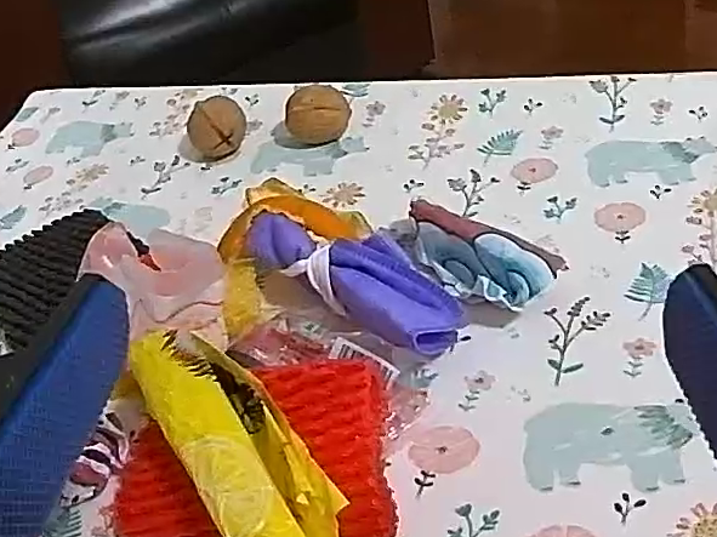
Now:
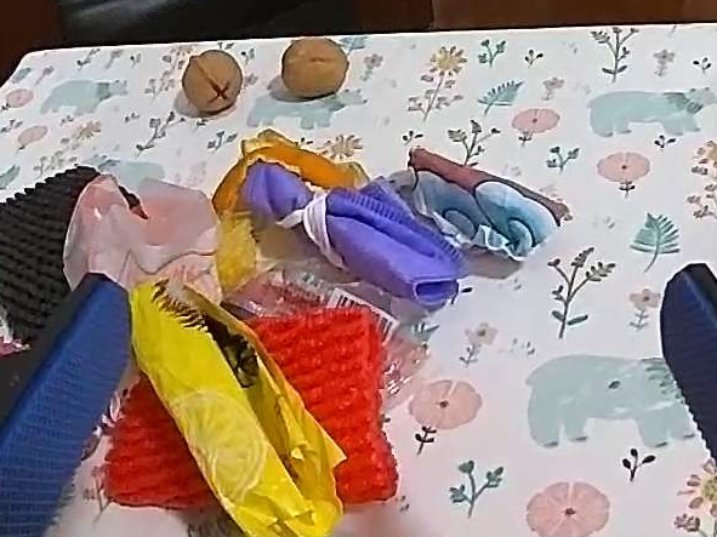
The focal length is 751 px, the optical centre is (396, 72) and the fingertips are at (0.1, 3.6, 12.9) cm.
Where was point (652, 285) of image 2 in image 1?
[646, 334]
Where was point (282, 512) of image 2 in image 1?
out of view
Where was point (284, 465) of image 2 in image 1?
[290, 508]
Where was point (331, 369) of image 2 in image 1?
[335, 416]
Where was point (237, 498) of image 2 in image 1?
out of view
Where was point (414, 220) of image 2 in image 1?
[414, 270]
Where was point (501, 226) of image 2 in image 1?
[499, 277]
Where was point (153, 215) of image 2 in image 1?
[164, 267]
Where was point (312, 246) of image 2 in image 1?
[315, 295]
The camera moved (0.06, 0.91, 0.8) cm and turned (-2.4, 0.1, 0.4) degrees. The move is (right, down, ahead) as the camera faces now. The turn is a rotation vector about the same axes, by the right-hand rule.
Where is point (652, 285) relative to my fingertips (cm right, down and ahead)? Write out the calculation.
In image 1: (646, 334)
Lens distortion: too large to triangulate
Depth ≈ 25.6 cm
Right of the camera ≈ 9.4 cm
Down from the camera ≈ 7.8 cm
From the fingertips = (right, down, depth) − fingertips = (9.4, 7.8, 25.6) − (0.1, 3.6, 12.9) = (9.3, 4.2, 12.7) cm
If I closed now, would that point be between the fingertips? no
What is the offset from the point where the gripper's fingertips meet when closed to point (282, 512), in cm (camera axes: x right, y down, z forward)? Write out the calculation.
In image 1: out of view, so can't triangulate
Depth ≈ 15.7 cm
Right of the camera ≈ -2.8 cm
Down from the camera ≈ 10.6 cm
From the fingertips = (right, down, depth) − fingertips = (-2.8, 10.6, 15.7) − (0.1, 3.6, 12.9) = (-2.9, 7.0, 2.8) cm
If I closed now, would that point be between the fingertips? no
